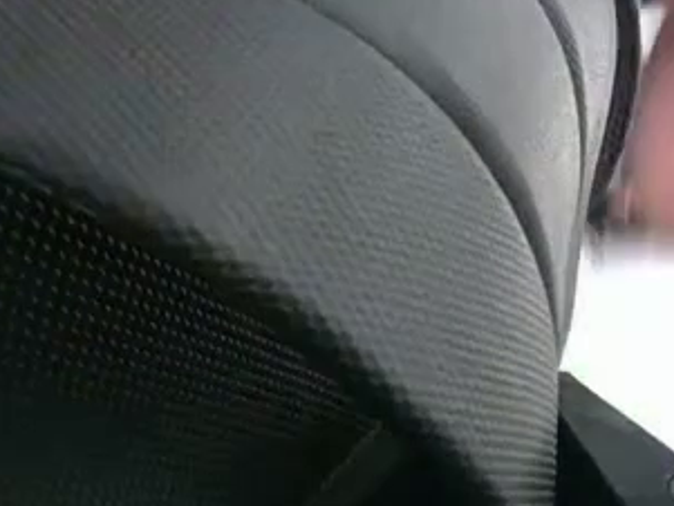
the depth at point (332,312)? 6.3 centimetres.
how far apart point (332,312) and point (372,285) 0.5 centimetres.
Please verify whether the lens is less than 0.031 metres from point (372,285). No.
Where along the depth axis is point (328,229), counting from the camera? 6.6 centimetres.
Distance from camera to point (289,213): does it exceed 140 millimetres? No.
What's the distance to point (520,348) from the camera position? 7.4 centimetres.
